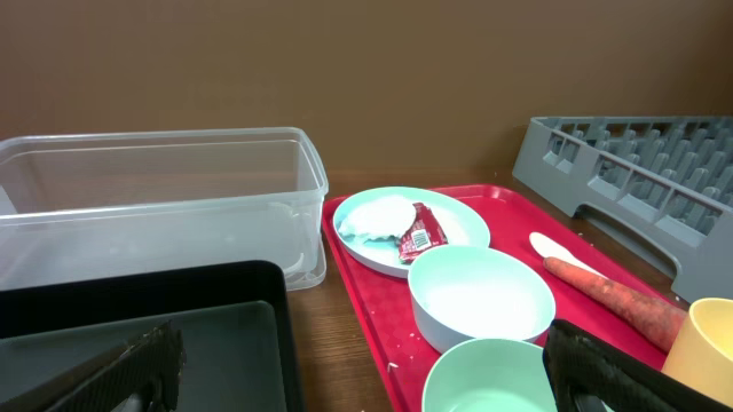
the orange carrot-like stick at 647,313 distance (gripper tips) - 338 mm
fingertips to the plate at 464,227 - 385 mm
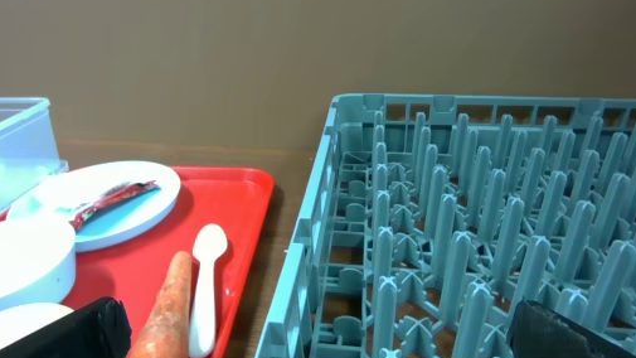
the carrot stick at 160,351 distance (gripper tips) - 209 mm
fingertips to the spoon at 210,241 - 329 mm
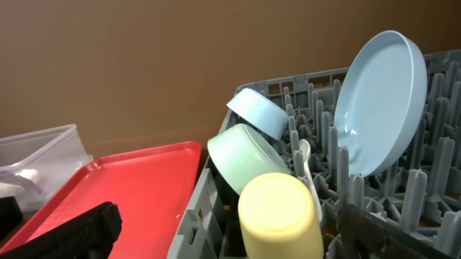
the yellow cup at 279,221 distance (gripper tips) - 79 mm
